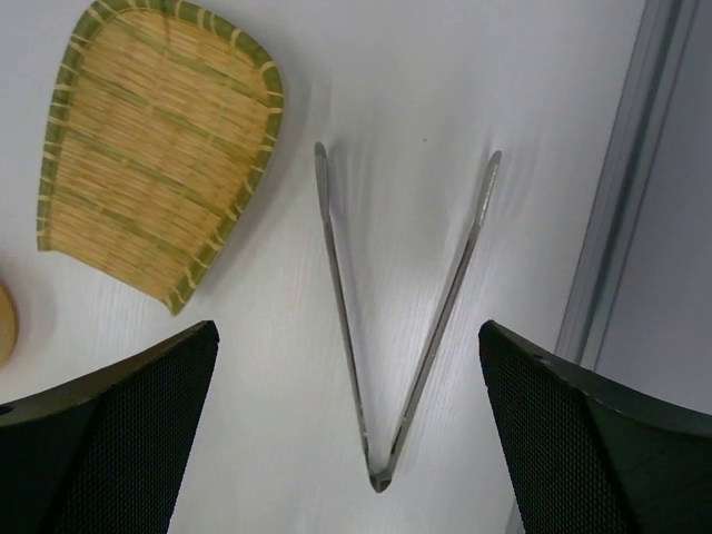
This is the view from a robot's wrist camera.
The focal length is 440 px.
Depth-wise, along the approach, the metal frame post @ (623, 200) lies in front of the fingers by 163 millimetres.
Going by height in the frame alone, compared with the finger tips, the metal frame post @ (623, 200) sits higher.
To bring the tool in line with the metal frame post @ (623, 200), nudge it right.
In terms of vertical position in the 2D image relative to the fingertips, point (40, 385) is further down.
